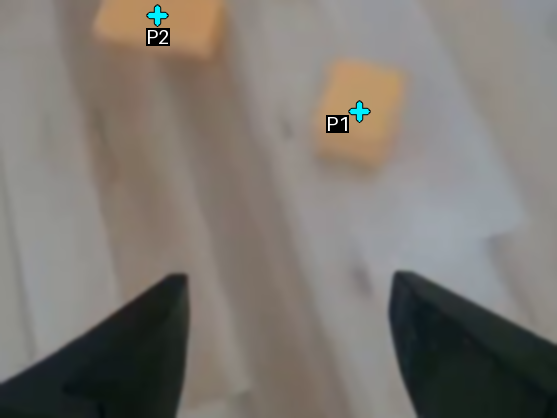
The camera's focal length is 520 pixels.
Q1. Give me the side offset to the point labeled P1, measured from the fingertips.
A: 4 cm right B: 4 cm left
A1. A

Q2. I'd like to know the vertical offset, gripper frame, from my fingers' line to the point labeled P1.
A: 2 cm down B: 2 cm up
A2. B

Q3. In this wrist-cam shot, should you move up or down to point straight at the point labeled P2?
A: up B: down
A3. A

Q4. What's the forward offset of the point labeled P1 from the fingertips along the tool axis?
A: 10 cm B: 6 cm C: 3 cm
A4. A

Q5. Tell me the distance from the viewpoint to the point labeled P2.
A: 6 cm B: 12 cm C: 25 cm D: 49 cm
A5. C

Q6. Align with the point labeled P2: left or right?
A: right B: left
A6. B

